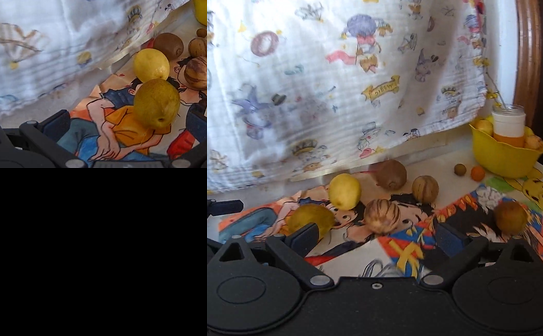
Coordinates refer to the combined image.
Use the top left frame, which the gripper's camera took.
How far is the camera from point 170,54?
1.052 ft

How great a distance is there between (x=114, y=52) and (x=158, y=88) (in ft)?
0.22

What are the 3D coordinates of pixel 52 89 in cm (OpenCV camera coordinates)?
(-4.8, 0.5, 16.6)

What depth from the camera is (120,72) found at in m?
0.30

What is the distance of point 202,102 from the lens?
0.23m

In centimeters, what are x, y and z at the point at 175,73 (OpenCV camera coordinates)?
(12.6, -1.7, 30.0)

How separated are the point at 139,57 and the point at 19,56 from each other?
0.18 m

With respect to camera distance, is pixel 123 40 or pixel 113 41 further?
pixel 123 40

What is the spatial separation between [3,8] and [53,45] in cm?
5.0

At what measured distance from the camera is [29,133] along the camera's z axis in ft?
0.28

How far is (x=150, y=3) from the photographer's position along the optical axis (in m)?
0.23

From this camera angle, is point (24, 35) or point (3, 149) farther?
point (24, 35)

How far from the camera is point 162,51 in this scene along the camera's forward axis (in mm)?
326

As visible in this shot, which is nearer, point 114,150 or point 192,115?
point 192,115

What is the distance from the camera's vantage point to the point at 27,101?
152 mm

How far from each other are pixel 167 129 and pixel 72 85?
0.442 ft

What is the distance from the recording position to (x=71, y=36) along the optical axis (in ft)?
0.47
